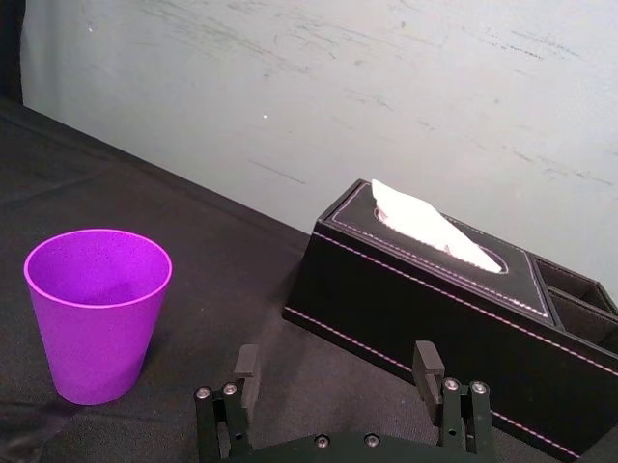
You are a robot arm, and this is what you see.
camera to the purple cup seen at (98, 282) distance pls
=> ~222 millimeters
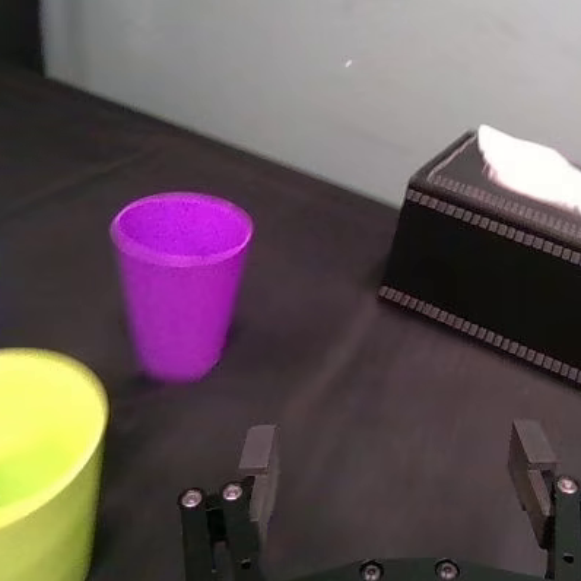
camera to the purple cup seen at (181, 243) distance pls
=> ~315 millimeters
